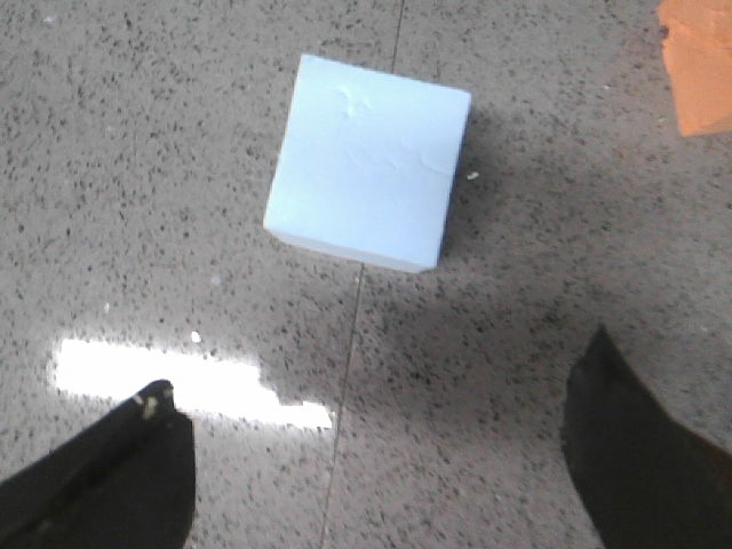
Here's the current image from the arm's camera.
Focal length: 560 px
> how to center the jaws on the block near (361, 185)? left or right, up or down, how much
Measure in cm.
0 cm left; 3 cm up
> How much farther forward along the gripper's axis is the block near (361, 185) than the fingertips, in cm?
9 cm
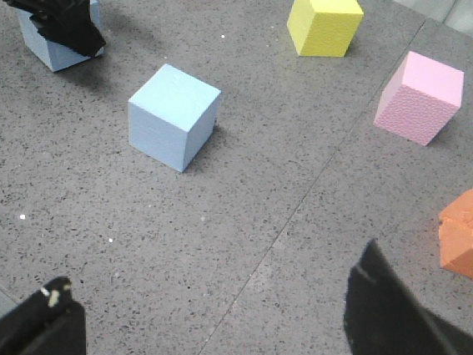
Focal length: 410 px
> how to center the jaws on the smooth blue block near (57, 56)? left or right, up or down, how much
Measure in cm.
15 cm left; 5 cm up
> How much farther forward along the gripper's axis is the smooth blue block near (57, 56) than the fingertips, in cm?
34 cm
